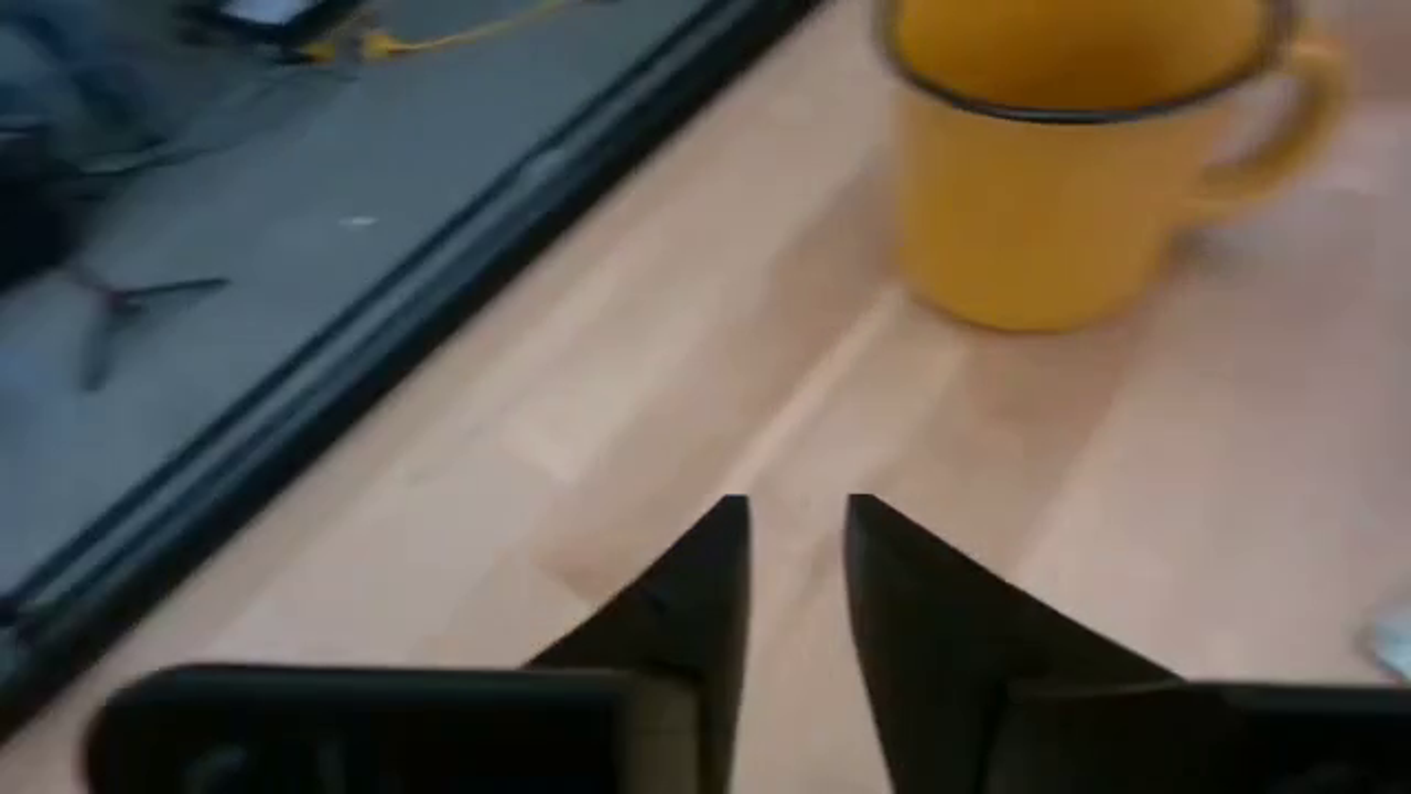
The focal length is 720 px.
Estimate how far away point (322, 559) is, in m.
0.254
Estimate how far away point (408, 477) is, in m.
0.270
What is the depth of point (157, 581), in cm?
25.5
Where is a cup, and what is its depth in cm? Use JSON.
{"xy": [1054, 78], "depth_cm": 26.3}
